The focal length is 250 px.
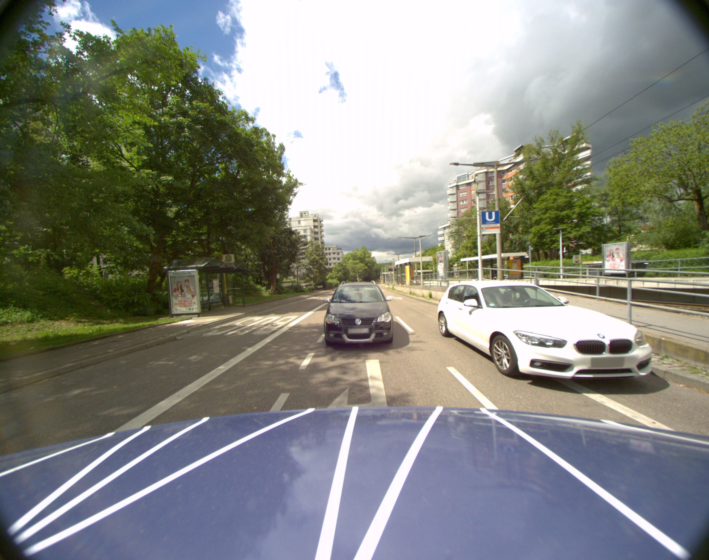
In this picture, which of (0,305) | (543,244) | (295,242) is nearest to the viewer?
(0,305)

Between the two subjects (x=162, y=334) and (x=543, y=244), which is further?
(x=543, y=244)

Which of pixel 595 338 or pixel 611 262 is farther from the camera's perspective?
pixel 611 262

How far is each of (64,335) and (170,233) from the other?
21.3 ft

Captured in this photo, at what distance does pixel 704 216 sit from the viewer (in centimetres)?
2232

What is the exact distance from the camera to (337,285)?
218 feet

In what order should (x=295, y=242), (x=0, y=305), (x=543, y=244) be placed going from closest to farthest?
(x=0, y=305), (x=295, y=242), (x=543, y=244)

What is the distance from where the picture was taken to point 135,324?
11.7m

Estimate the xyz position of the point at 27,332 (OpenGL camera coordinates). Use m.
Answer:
(-11.76, -1.80, -8.92)

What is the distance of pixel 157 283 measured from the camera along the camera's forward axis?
58.3ft

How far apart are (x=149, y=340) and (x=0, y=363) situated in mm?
2572

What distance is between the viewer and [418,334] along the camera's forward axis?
7.47 m

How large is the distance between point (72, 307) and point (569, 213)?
53413mm

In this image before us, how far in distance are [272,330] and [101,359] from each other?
13.9ft

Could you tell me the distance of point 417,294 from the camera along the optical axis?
71.0 ft

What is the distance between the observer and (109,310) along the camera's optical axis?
12.9 m

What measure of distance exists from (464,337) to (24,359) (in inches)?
383

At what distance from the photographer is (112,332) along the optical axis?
914 centimetres

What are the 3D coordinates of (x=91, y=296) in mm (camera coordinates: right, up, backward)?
(-14079, -746, -13270)

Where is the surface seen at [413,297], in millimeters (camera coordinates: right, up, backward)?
(4768, -1223, -20426)

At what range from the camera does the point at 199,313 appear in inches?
454

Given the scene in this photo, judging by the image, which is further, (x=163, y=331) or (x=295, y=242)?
(x=295, y=242)

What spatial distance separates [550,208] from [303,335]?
2000 inches
